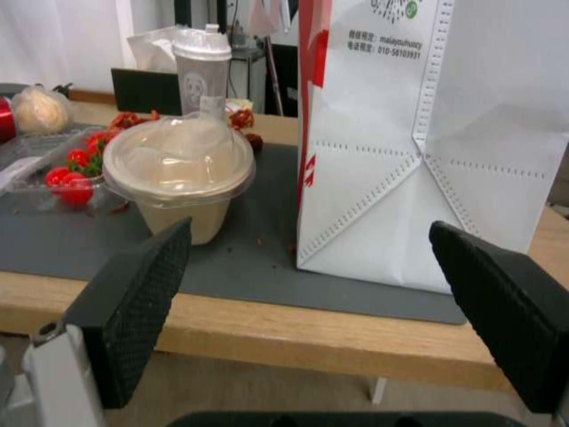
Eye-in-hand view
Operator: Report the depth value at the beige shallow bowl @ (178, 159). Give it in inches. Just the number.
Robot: 10.8
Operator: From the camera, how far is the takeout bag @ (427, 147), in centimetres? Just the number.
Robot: 23.9
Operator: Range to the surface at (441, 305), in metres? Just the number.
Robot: 0.269
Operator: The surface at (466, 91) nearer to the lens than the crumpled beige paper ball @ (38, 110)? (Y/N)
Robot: Y
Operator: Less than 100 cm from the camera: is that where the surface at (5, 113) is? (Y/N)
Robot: Y
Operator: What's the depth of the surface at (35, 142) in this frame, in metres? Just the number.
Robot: 0.479
